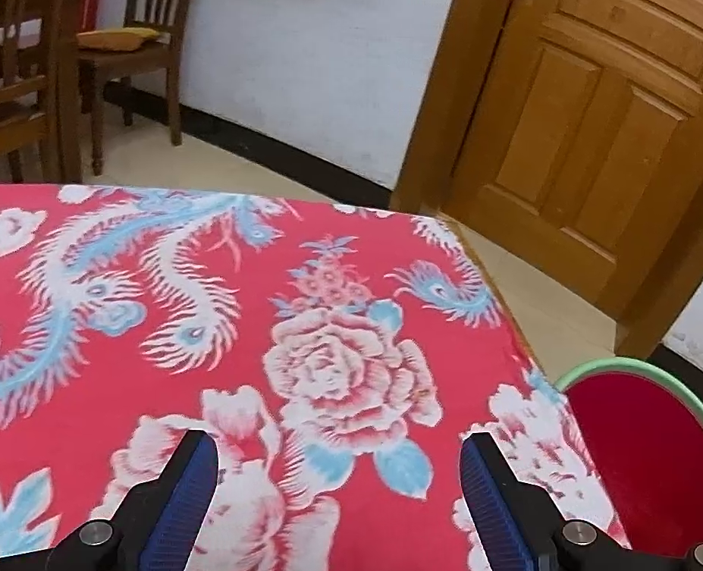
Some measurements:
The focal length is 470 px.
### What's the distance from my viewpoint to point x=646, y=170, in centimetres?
approximately 124.1 cm

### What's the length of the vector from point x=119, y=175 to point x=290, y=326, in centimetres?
approximately 148.0 cm

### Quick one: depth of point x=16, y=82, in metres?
approximately 0.770 m

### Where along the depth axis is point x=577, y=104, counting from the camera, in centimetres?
approximately 130.0 cm

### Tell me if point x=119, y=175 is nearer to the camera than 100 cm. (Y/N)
N

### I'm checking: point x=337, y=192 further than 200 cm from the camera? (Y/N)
N

